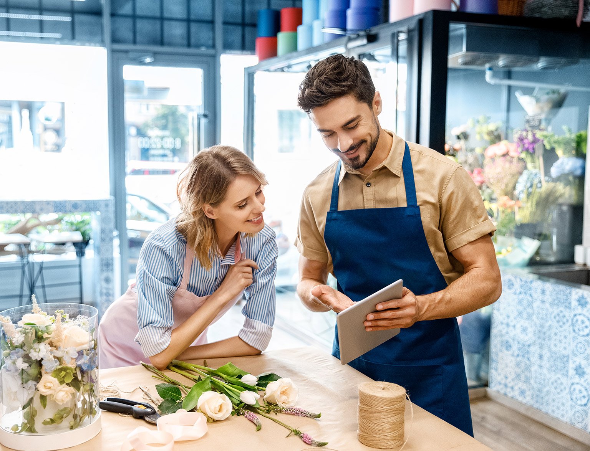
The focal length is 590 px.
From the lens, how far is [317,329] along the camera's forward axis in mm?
4457

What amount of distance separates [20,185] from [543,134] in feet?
14.0

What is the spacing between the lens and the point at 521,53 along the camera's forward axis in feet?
10.2

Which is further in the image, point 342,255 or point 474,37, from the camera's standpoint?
point 474,37

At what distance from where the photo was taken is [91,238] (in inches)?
211

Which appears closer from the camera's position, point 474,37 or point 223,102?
point 474,37

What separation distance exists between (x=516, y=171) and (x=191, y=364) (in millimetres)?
2318

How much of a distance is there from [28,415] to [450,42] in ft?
8.30

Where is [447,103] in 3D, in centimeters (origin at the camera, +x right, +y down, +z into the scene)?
(78, -63, 302)

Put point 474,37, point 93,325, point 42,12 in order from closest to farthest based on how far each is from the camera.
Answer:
point 93,325 → point 474,37 → point 42,12

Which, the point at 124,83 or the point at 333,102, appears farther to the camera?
the point at 124,83

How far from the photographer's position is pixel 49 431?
1.25 meters

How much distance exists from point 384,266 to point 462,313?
0.28m

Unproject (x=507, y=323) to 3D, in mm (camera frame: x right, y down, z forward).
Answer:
(1241, 571, 3426)

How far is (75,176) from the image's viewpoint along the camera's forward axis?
5383 mm

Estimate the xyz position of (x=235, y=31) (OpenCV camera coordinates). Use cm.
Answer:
(-57, -187, 566)

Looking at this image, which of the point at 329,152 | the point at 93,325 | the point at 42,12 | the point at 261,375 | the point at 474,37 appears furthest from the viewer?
the point at 42,12

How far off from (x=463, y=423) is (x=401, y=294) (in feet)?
2.00

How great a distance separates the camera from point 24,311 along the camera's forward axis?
4.37 feet

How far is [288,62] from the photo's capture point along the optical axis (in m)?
4.53

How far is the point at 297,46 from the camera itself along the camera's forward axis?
4.42 m

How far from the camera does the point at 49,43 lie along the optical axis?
512 cm

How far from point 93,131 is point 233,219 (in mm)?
3968
